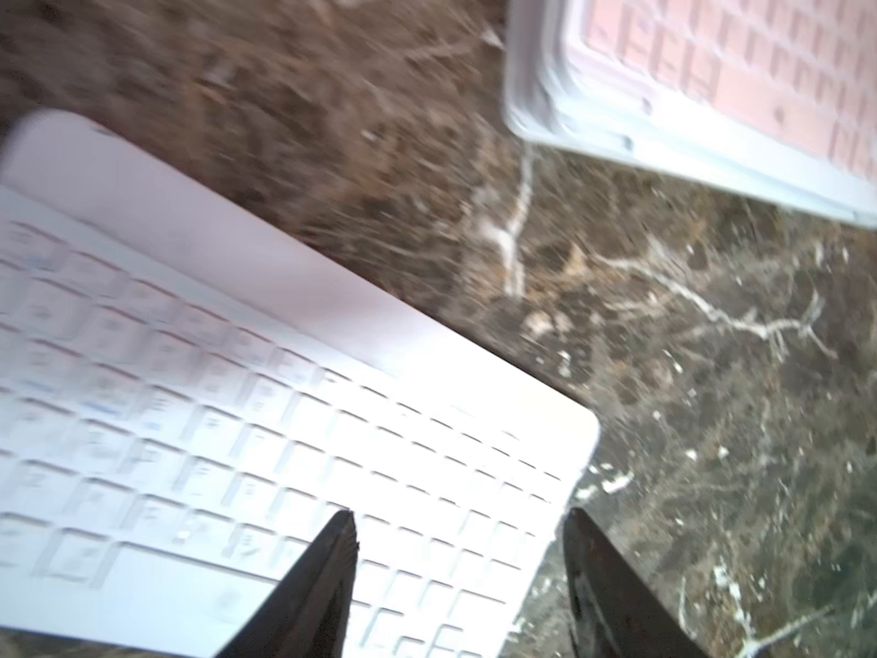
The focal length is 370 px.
[request] I need to know whether the pink keyboard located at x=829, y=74 is less than 20cm from the hand's fingertips. True or false?
[reply] false
